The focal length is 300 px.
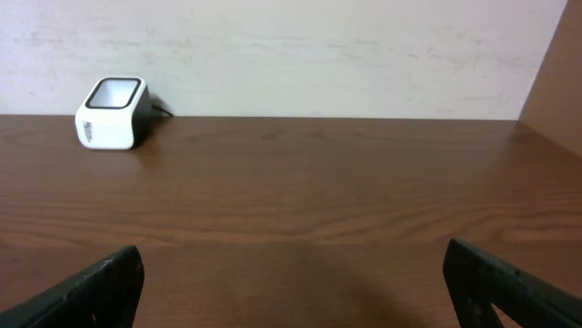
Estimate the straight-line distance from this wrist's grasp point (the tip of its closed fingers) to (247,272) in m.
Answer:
0.205

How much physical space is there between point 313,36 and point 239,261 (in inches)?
15.53

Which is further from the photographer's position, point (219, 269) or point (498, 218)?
point (498, 218)

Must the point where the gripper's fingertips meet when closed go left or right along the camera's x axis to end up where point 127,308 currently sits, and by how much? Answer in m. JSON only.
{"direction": "left", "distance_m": 0.046}

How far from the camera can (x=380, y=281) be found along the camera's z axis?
0.279 m

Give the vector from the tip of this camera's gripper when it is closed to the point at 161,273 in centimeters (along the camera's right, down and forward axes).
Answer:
(-12.1, 7.1, 18.4)

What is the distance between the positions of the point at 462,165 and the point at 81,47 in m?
0.669

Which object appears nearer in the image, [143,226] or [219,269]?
[219,269]

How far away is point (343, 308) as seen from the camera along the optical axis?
25.4 centimetres

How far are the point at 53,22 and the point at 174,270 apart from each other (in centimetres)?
48.7

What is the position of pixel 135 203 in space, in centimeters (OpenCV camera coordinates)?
(-18.8, 5.1, 36.3)

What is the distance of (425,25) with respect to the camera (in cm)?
50.8

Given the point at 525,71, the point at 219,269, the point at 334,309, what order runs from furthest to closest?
the point at 525,71
the point at 219,269
the point at 334,309

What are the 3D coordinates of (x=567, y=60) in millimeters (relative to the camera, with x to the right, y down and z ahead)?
(486, -177, 509)

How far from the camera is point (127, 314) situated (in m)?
0.085

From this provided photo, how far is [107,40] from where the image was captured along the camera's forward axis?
505 mm

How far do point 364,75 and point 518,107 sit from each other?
0.337m

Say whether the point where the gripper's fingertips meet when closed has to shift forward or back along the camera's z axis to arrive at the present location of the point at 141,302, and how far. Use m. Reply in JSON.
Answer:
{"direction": "forward", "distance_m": 0.158}

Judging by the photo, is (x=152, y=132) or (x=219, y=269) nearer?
(x=219, y=269)

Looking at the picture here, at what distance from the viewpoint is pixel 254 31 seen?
1.653 feet

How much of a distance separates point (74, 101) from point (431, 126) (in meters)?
0.697

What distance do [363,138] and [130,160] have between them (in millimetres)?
387

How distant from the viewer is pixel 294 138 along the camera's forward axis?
0.528 m

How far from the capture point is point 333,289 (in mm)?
270

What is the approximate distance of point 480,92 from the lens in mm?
577

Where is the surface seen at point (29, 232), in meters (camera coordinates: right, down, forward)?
(-0.280, 0.076, 0.316)

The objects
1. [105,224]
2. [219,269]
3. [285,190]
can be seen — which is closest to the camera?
[219,269]
